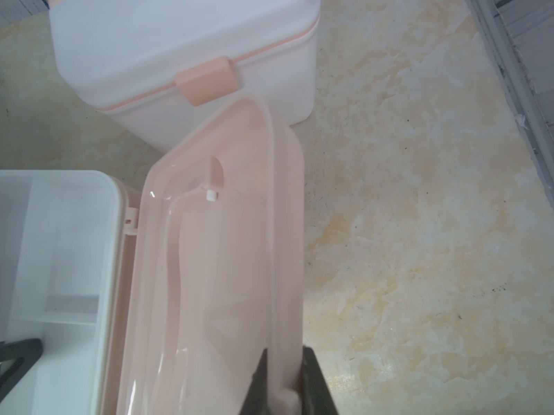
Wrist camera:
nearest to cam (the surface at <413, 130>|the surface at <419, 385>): The surface at <419, 385>.
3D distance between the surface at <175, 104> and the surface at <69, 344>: 19.0 cm.
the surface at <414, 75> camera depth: 30.7 cm.
